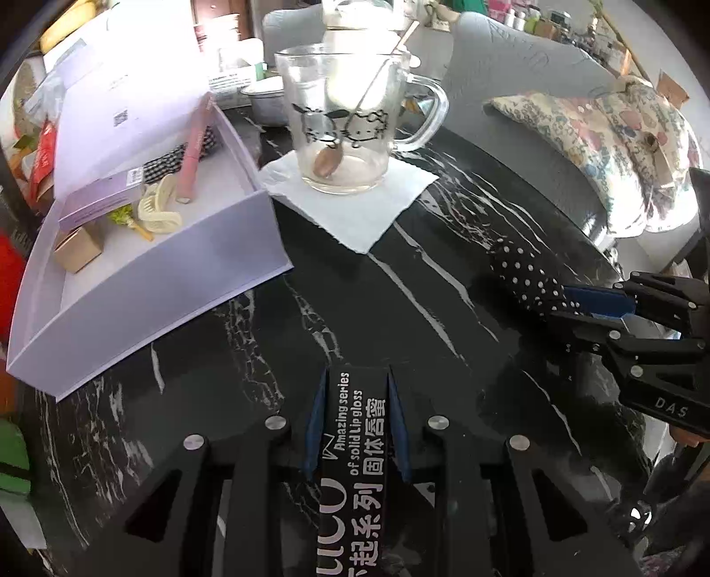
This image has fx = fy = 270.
How much depth separates the open lilac box near column 147, row 275 from the black marble table near column 400, row 284?
=> approx. 53 mm
What's the camera depth reading for the pink tube near column 195, row 151?
=> approx. 184 mm
the black lip gloss box near column 360, row 426 further from lens than the white napkin near column 355, row 204
=> no
Which is nearer to us in this shot, the spot at column 199, row 278 or the spot at column 492, row 122?
=> the spot at column 199, row 278
